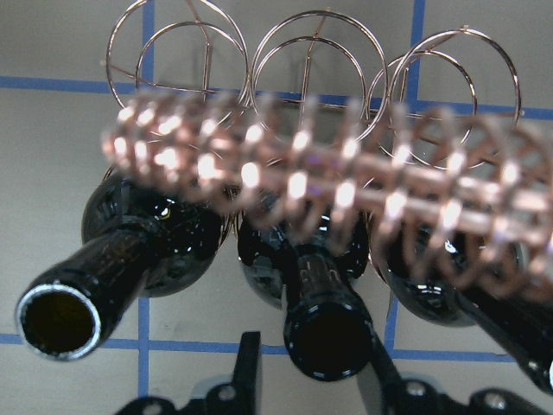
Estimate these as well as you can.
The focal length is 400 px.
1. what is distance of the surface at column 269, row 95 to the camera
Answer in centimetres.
around 35.6cm
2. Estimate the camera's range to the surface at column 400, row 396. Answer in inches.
around 4.3in
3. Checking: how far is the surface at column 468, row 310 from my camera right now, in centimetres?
around 17.5cm
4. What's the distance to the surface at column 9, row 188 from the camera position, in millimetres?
around 360mm
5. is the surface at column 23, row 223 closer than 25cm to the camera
no
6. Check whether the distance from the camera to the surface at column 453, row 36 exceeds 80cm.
no
